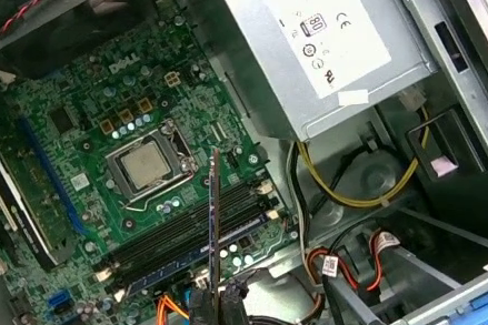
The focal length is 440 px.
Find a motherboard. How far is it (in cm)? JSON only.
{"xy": [76, 166], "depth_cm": 37.2}
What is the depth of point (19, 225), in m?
0.303
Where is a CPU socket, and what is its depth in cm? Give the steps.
Position in the image: (156, 163)
Endpoints: (116, 183), (185, 144)
Size in the image = sqrt((185 - 116)^2 + (183 - 144)^2) = 79 px
True size: about 6.6 cm
Distance from the camera = focal length * true size / size in the image = 440 * 6.6 / 79 = 36.8 cm
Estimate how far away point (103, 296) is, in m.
0.373
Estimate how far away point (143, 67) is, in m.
0.361
